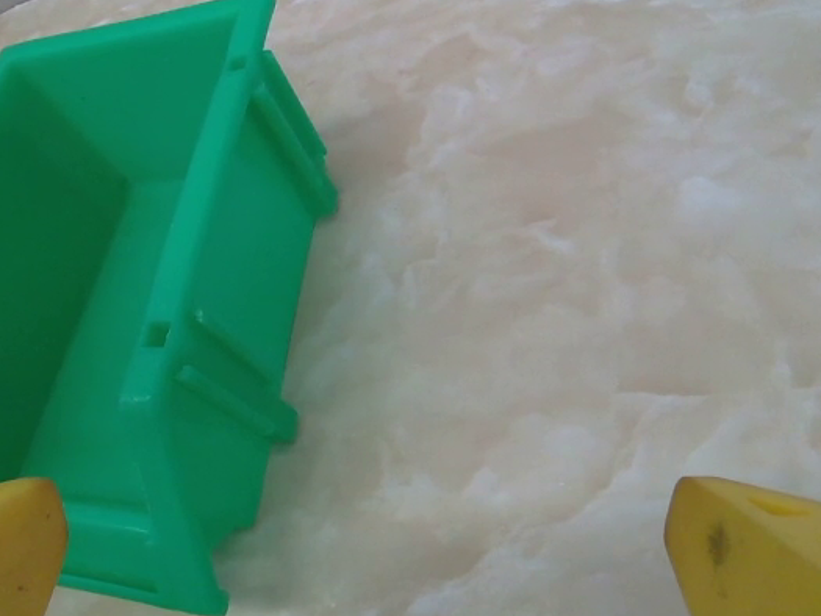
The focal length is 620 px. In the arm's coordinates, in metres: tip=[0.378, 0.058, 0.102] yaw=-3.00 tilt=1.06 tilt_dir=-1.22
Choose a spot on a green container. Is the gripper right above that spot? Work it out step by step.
Green container: at (83, 285)
Going straight down, the gripper lands at: (482, 580)
Gap right in the picture ≈ -0.153 m
Gap up in the picture ≈ 0.118 m
Picture right, in the arm's axes = (cos(yaw), sin(yaw)) = (cos(-3.00), sin(-3.00)) = (-0.990, -0.141)
Picture up, in the arm's axes = (-sin(yaw), cos(yaw)) = (0.141, -0.990)
Move = gap right × picture right + gap up × picture up = -0.153 × (-0.990, -0.141) + 0.118 × (0.141, -0.990) = (0.168, -0.095) m
Target = tip + move = (0.378, 0.058) + (0.168, -0.095) = (0.546, -0.037) m
Distance to move = √(0.168² + (-0.095)²) = 0.193 m
Lined up (within 0.02 m)? 0.193 ≥ 0.02, so no
